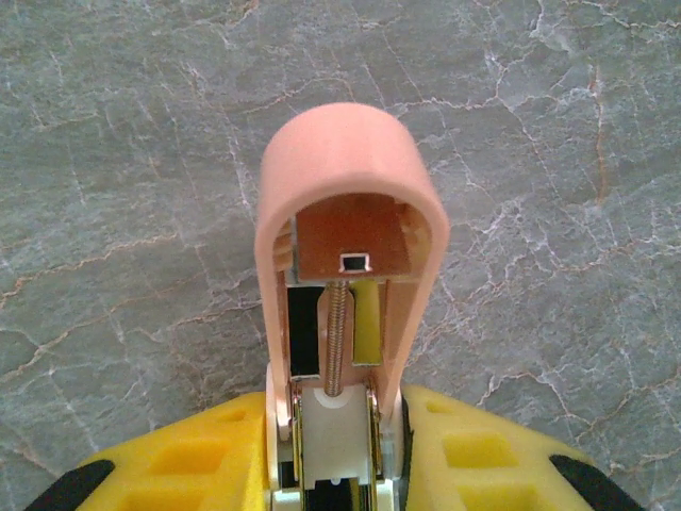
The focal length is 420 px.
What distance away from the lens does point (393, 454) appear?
8.4 centimetres

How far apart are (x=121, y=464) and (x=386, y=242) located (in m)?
0.052

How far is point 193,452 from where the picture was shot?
0.072 metres

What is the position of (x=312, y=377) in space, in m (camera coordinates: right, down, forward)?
(-0.005, 0.024, 0.084)

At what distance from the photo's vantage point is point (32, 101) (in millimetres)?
97

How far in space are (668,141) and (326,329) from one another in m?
0.126

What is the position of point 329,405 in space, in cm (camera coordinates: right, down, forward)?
(-0.1, 3.1, 8.6)

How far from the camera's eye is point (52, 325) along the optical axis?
95 mm

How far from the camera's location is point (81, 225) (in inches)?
3.84

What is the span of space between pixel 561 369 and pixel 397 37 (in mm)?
103

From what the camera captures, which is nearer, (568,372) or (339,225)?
(339,225)

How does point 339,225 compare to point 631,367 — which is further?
point 631,367

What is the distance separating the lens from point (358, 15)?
11.3cm

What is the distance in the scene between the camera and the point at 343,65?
111 mm

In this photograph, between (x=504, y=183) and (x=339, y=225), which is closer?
(x=339, y=225)

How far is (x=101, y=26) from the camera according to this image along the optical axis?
0.332 ft

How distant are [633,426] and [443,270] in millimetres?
73

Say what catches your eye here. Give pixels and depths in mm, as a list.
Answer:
- stapler (341,149): 54 mm
